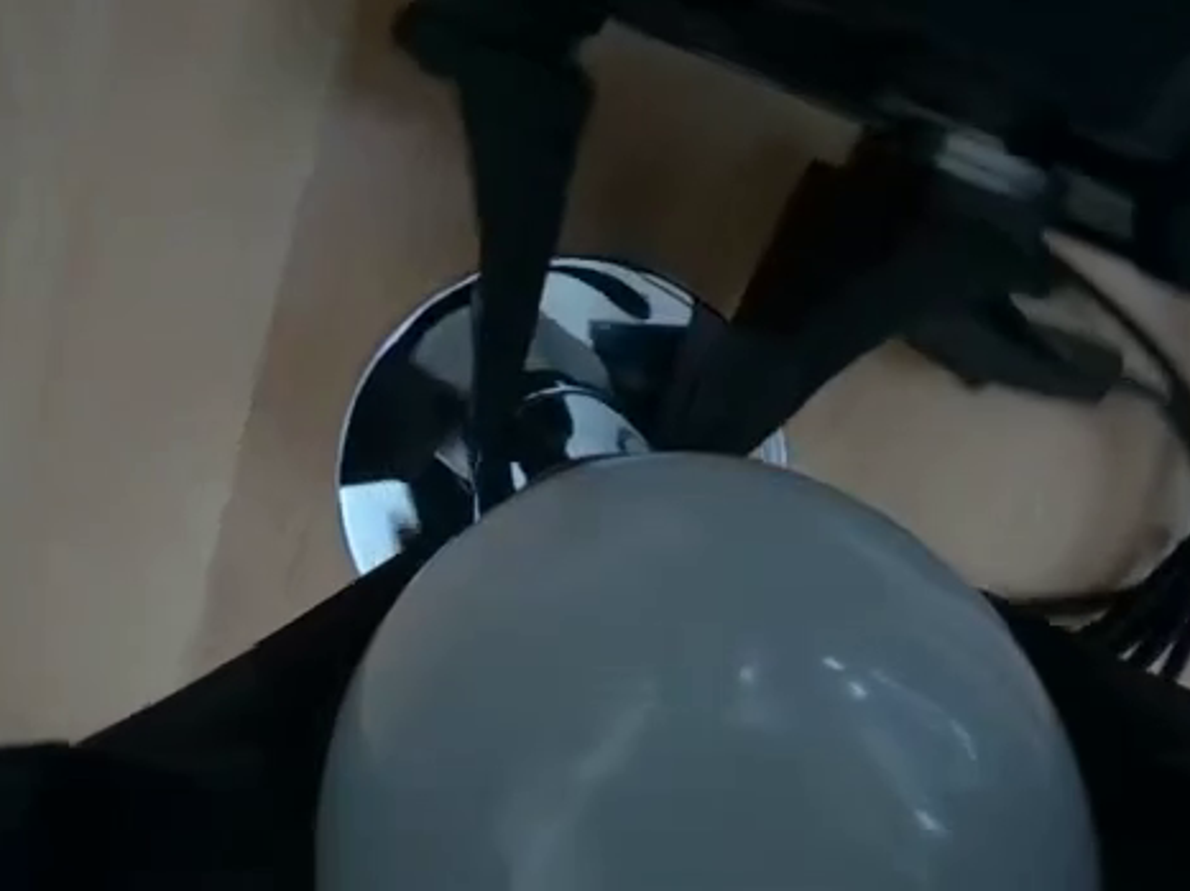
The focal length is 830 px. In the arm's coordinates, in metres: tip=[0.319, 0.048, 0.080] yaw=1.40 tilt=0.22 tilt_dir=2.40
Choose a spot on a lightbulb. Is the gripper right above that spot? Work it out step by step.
Lightbulb: pixel (700, 662)
Spot straight below the gripper: (644, 575)
Gap right in the picture ~ -0.006 m, after correcting for the viewing angle (in raw pixels, the point is right of the landing spot)
Gap up in the picture ~ 0.011 m, after correcting for the viewing angle (in raw pixels, the point is below the landing spot)
Picture right, in the arm's axes = (cos(yaw), sin(yaw)) = (cos(1.40), sin(1.40)) = (0.170, 0.985)
Picture up, in the arm's axes = (-sin(yaw), cos(yaw)) = (-0.985, 0.170)
Move = gap right * picture right + gap up * picture up = -0.006 * (0.170, 0.985) + 0.011 * (-0.985, 0.170) = (-0.012, -0.004) m
Goal = tip + move = (0.319, 0.048) + (-0.012, -0.004) = (0.307, 0.044) m
Distance to move = sqrt((-0.012)**2 + (-0.004)**2) = 0.013 m
Lined up (within 0.02 m)? 0.013 < 0.02, so yes
